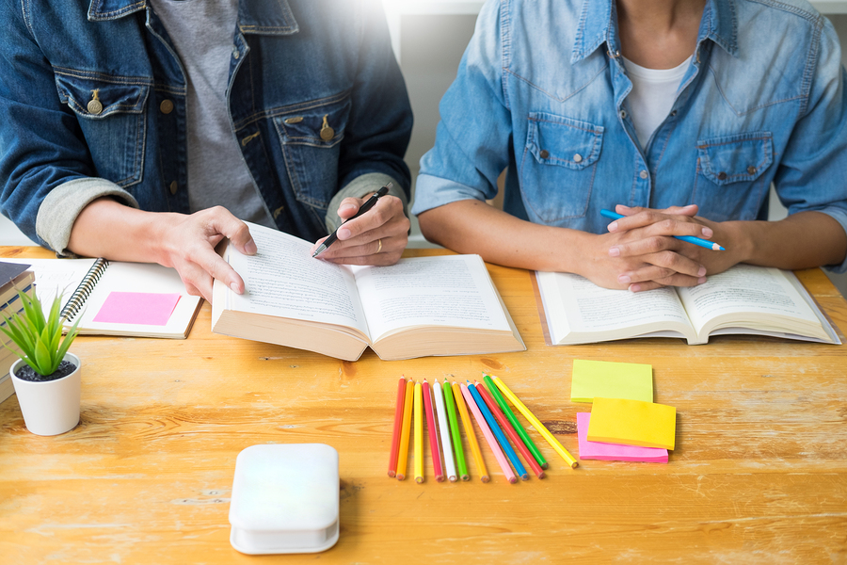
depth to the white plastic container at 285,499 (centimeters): 75.0
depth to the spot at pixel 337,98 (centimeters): 126.4
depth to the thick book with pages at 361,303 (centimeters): 99.9
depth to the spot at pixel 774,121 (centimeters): 119.1
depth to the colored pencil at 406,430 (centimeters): 85.2
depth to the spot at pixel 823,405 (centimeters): 91.4
